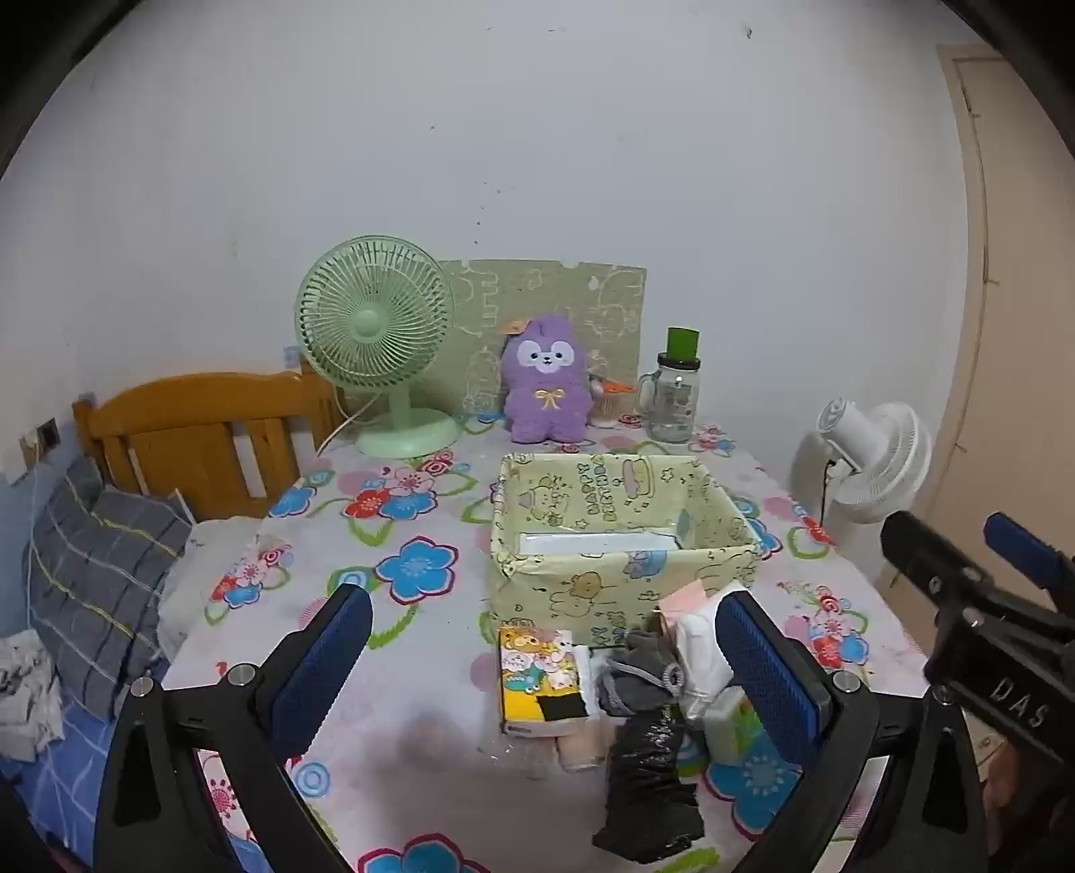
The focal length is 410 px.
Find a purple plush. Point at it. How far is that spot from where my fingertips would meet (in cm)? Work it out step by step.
Where the fingertips would meet: pixel (541, 576), depth ≈ 13.1 cm
Purple plush: pixel (543, 362), depth ≈ 63.5 cm
Forward = object depth - fingertip depth = 63.5 - 13.1 = 50.4 cm
Right of the fingertips ≈ 0.2 cm
Down from the fingertips ≈ -20.1 cm
Straight-line distance = sqrt(forward^2 + right^2 + down^2) = sqrt(50.4^2 + 0.2^2 + (-20.1)^2) = 54.3 cm
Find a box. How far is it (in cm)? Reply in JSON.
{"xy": [595, 595], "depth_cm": 26.8}
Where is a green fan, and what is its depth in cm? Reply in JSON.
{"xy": [375, 298], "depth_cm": 44.8}
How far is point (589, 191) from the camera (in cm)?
59.4
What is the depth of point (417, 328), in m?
0.485
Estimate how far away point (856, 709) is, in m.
0.051
